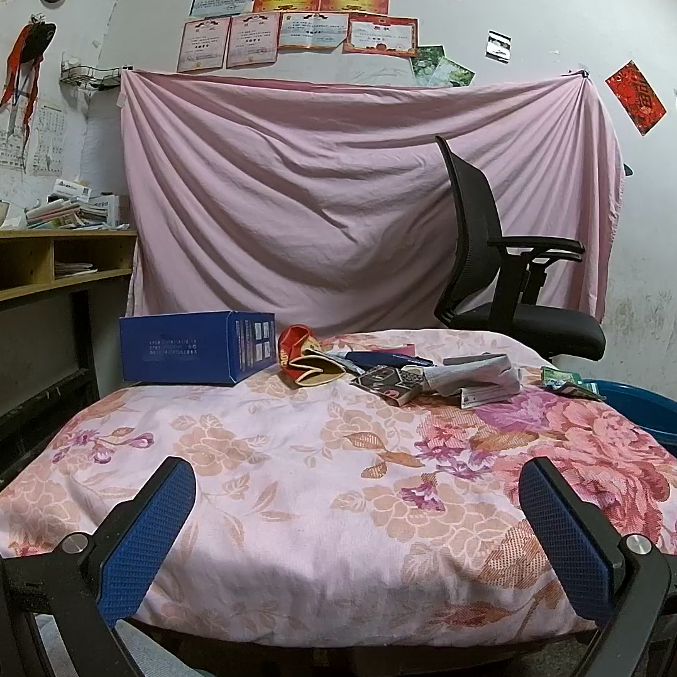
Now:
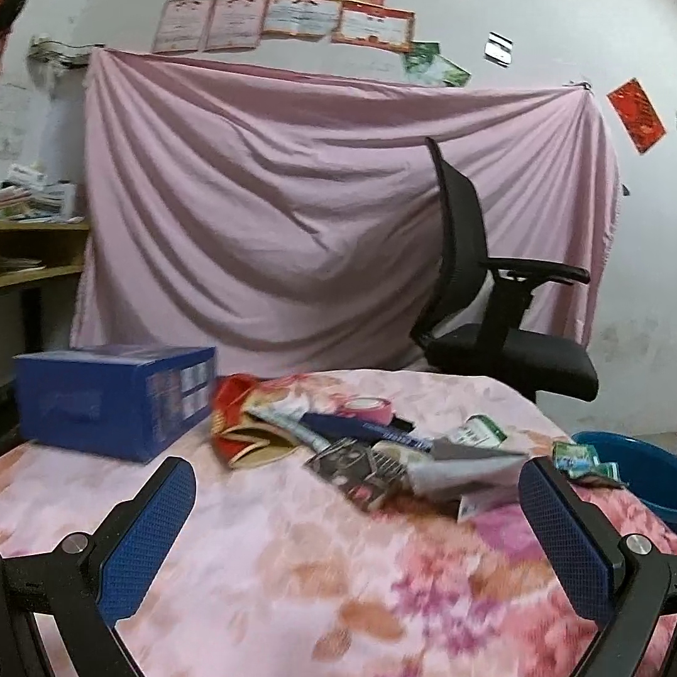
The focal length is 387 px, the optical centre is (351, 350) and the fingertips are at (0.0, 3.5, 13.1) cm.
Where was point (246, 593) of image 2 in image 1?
[314, 447]
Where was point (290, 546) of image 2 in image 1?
[343, 424]
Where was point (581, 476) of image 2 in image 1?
[561, 387]
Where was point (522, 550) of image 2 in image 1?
[509, 425]
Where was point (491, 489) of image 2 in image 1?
[485, 387]
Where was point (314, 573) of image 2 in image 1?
[361, 437]
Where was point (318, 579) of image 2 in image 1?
[363, 440]
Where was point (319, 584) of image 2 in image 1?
[364, 442]
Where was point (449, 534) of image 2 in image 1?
[455, 415]
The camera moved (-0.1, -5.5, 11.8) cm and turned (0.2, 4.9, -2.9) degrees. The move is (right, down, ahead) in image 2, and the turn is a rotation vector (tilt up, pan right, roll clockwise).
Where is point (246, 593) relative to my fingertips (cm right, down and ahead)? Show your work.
Same point in image 1: (314, 447)
Lens distortion: too large to triangulate
Depth ≈ 16.9 cm
Right of the camera ≈ -5.6 cm
Down from the camera ≈ 12.8 cm
From the fingertips = (right, down, depth) - fingertips = (-5.6, 12.8, 16.9) - (0.0, 3.5, 13.1) = (-5.6, 9.3, 3.8) cm
Would closing now pinch that exact spot? no
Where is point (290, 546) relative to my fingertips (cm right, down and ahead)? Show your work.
Same point in image 1: (343, 424)
Lens distortion: too large to triangulate
Depth ≈ 20.9 cm
Right of the camera ≈ -3.7 cm
Down from the camera ≈ 11.8 cm
From the fingertips = (right, down, depth) - fingertips = (-3.7, 11.8, 20.9) - (0.0, 3.5, 13.1) = (-3.7, 8.3, 7.8) cm
Would closing now pinch that exact spot? no
